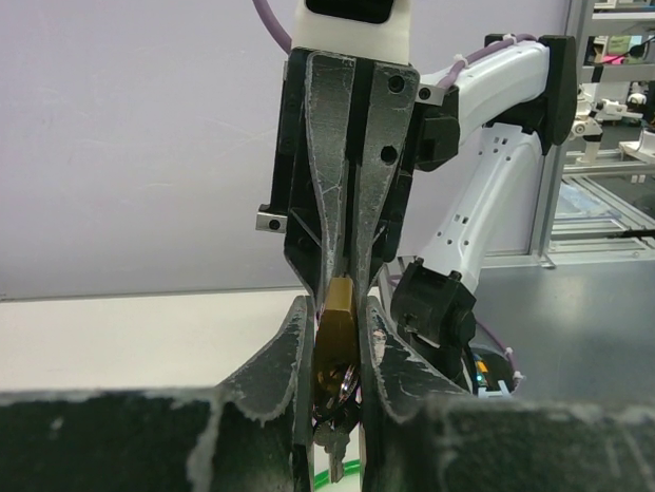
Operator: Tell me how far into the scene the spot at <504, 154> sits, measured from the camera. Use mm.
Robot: About 502 millimeters.
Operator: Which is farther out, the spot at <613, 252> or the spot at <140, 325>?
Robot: The spot at <613, 252> is farther.
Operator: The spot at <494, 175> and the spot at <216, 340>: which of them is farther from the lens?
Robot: The more distant is the spot at <216, 340>.
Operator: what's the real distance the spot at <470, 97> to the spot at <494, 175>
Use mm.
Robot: Best guess: 137 millimeters.
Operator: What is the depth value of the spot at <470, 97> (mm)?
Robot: Looks like 389 millimeters.
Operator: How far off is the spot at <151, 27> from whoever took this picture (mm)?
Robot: That's 666 millimeters.
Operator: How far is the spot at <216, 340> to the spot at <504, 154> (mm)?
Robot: I'd say 453 millimeters.
